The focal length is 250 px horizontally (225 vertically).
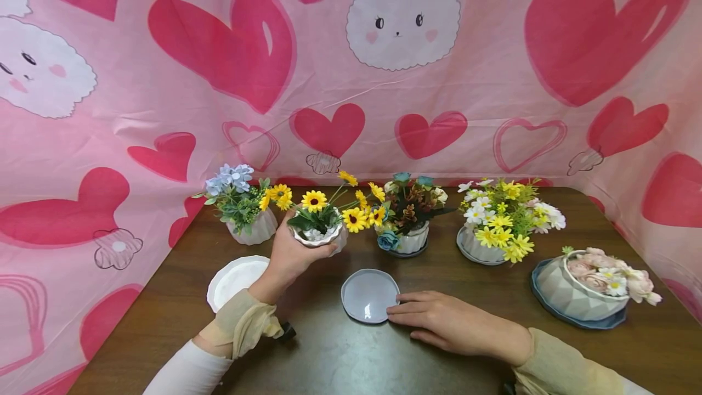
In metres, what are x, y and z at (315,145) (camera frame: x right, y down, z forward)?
(-0.084, -0.131, 0.586)

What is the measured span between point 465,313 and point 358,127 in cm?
42.0

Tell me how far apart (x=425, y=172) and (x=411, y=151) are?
8.8 centimetres

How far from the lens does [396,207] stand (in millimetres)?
507

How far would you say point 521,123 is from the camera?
0.53 m

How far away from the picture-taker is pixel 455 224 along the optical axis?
60.0cm

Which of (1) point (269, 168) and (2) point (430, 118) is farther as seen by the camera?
(1) point (269, 168)

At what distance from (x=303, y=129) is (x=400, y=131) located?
0.21 metres

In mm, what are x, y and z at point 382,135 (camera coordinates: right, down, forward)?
(68, -149, 558)

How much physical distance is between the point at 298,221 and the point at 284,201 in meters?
0.05

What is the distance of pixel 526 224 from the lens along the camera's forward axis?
1.363 ft

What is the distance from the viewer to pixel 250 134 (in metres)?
0.58

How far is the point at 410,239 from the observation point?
0.50 metres

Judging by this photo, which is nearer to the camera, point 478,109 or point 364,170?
point 478,109

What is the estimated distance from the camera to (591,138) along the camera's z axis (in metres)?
0.56

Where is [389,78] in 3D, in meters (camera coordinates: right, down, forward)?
(0.069, -0.238, 0.461)

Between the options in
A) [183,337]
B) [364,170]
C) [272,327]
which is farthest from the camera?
[364,170]

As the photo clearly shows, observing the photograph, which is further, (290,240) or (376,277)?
(376,277)

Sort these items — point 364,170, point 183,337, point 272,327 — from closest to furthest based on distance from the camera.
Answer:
point 272,327 → point 183,337 → point 364,170

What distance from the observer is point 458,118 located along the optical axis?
53.8 centimetres

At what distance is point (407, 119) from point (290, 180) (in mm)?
369

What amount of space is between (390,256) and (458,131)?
1.110 feet

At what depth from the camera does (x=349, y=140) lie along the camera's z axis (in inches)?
22.50
